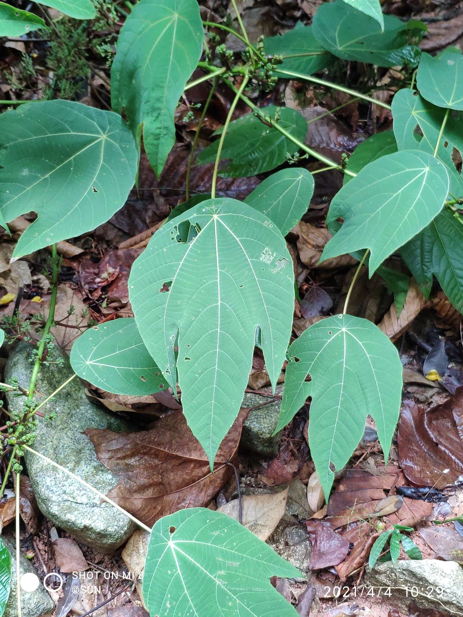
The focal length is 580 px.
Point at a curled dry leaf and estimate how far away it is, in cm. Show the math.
Pixel: (163, 466)
Edge pixels: (105, 466), (231, 460)
Span in pixels = √((231 - 105)² + (466 - 460)²) = 126 px
Real span ≈ 12.6 cm
Distance from the camera = focal length · real span / span in pixels = 580 · 12.6 / 126 = 58.0 cm
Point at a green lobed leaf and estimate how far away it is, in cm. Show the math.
Pixel: (213, 307)
Edge pixels: (210, 461), (221, 198)
Span in pixels = √((221 - 210)² + (461 - 198)²) = 263 px
Real span ≈ 20.4 cm
Distance from the camera = focal length · real span / span in pixels = 580 · 20.4 / 263 = 45.0 cm
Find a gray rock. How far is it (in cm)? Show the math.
Pixel: (70, 455)
Edge pixels: (29, 345), (101, 551)
Span in pixels = √((101 - 29)² + (551 - 345)²) = 218 px
Real span ≈ 21.6 cm
Distance from the camera = focal length · real span / span in pixels = 580 · 21.6 / 218 = 57.5 cm
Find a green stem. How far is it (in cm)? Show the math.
Pixel: (47, 326)
Edge pixels: (31, 401), (55, 244)
Span in pixels = √((55 - 31)² + (401 - 244)²) = 159 px
Real span ≈ 15.8 cm
Distance from the camera = focal length · real span / span in pixels = 580 · 15.8 / 159 = 57.6 cm
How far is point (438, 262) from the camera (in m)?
0.61
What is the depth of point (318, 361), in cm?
49.7
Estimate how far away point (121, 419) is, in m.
0.62
